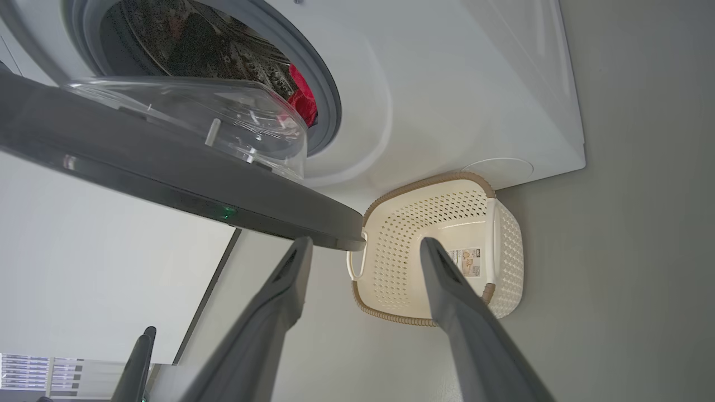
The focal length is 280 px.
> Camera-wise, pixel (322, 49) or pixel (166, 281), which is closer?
pixel (322, 49)
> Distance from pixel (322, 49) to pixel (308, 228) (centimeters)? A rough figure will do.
20 cm
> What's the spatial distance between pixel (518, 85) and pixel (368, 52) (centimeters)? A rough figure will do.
15 cm
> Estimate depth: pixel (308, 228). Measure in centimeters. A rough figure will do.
20 cm
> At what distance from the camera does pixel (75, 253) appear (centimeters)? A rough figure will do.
117 cm
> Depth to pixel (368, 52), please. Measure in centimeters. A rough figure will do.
26 cm
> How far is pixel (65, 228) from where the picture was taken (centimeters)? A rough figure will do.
111 cm
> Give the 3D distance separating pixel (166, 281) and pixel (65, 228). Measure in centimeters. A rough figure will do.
48 cm
